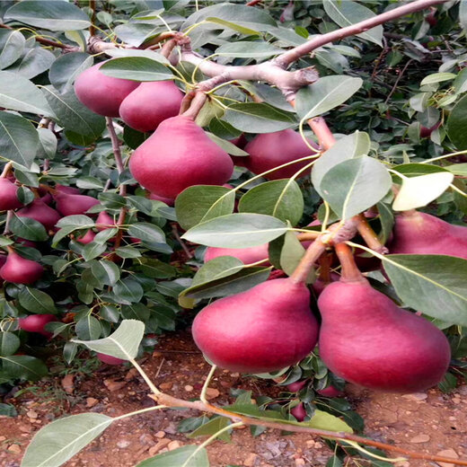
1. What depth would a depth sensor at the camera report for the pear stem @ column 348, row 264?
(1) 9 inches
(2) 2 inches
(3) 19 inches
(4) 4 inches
3
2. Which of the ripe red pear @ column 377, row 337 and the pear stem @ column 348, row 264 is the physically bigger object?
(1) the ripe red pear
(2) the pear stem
1
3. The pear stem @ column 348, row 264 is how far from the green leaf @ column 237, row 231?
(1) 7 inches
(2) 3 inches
2
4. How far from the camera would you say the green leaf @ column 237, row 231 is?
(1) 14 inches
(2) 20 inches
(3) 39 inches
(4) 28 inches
2
